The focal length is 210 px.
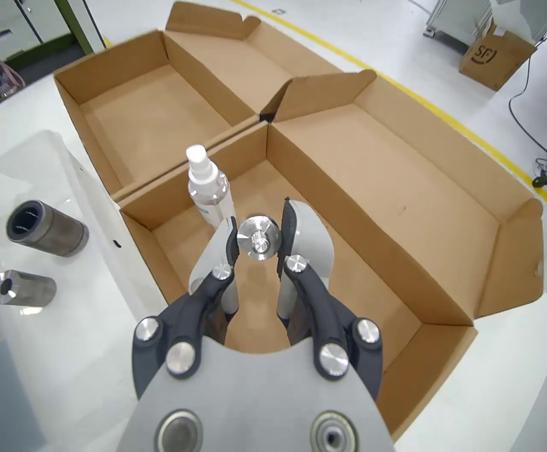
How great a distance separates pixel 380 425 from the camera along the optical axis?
4.4 centimetres

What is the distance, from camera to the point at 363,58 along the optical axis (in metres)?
1.514

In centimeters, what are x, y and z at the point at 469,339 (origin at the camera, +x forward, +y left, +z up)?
(16.8, -18.7, -11.5)

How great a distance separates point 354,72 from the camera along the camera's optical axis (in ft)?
1.022

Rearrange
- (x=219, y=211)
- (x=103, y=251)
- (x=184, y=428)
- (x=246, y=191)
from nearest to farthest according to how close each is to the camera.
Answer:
(x=184, y=428) → (x=103, y=251) → (x=219, y=211) → (x=246, y=191)

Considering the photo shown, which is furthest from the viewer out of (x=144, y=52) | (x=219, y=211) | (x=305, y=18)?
(x=305, y=18)

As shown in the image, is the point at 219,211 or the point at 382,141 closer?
the point at 219,211

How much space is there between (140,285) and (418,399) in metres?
0.257

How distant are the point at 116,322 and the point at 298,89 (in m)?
0.363

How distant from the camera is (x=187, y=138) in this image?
341 millimetres

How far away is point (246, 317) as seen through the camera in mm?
234

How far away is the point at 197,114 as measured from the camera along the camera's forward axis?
1.190 ft

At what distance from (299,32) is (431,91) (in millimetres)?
1156

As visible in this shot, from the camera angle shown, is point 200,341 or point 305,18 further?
point 305,18

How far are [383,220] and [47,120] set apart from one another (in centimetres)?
60.3

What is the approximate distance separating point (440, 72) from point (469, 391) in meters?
2.163

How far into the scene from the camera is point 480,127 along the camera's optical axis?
1.230 metres

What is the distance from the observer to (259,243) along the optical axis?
0.111 metres

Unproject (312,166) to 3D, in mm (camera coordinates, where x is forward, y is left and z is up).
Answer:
(252, -55, 60)

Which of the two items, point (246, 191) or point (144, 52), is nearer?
point (246, 191)

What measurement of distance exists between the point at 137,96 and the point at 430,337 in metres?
0.587

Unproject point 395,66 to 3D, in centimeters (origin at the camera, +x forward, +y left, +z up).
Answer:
(147.9, -98.6, 113.1)

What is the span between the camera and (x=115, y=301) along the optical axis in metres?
0.242
